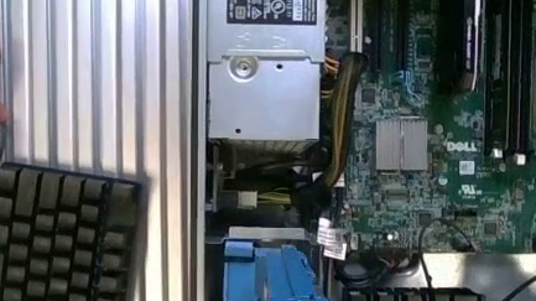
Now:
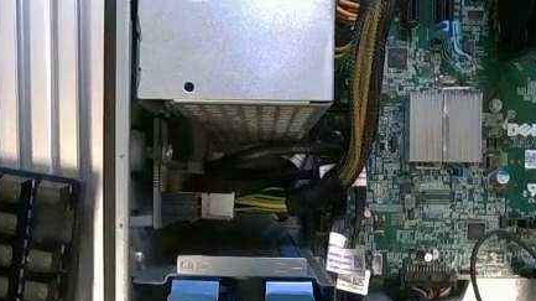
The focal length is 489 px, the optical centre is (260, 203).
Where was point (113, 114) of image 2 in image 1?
[196, 146]
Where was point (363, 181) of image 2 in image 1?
[341, 183]
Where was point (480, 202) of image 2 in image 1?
[428, 198]
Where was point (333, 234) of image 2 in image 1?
[321, 219]
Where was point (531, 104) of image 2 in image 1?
[464, 128]
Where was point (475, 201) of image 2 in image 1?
[424, 197]
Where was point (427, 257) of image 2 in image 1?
[389, 237]
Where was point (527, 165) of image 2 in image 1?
[461, 171]
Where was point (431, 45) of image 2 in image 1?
[392, 86]
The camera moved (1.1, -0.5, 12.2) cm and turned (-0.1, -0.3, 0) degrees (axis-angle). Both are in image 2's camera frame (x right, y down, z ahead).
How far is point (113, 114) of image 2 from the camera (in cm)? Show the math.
Match in image 1: (196, 146)
Lens distortion: small
Corrected for the turn = (196, 146) rotated by (0.1, 0.3, 0) degrees = (199, 145)
Disparity in x = 199 − 113 = 86 px
Pixels from centre = 199 − 260 = -61 px
Depth = (focal length × move right − pixels from centre × move ahead) / disparity = (489 × 1.1 − (-61) × 12.2) / 86 = (537.9 − (-744.2)) / 86 = 1282.1 / 86 = 14.9 cm
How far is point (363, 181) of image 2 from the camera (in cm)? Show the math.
Match in image 1: (341, 183)
Lens distortion: small
Corrected for the turn = (341, 183) rotated by (0.1, 0.3, 0) degrees = (344, 182)
Disparity in x = 344 − 363 = -19 px
Pixels from centre = 344 − 260 = 84 px
Depth = (focal length × move right − pixels from centre × move ahead) / disparity = (489 × 1.1 − 84 × 12.2) / (-19) = (537.9 − 1024.8) / (-19) = -486.9 / (-19) = 25.6 cm
